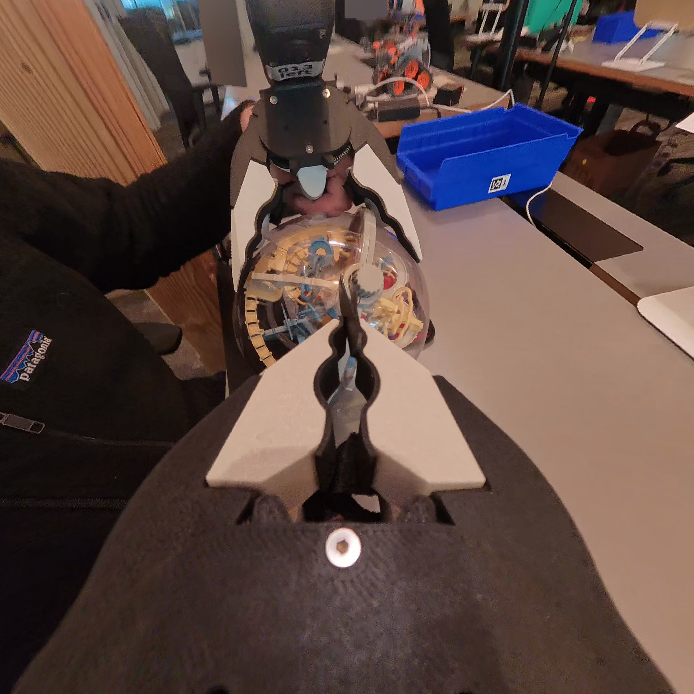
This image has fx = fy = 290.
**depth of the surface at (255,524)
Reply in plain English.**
The z-distance from the camera to the surface at (255,524) is 5.3 centimetres.

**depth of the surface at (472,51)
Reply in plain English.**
The z-distance from the camera to the surface at (472,51) is 209.1 centimetres.

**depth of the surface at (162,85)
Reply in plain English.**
The z-distance from the camera to the surface at (162,85) is 166.8 centimetres.

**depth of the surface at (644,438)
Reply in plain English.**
The z-distance from the camera to the surface at (644,438) is 30.4 centimetres.

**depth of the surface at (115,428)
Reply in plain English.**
The z-distance from the camera to the surface at (115,428) is 23.2 centimetres.

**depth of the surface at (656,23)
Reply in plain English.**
The z-distance from the camera to the surface at (656,23) is 137.4 centimetres.

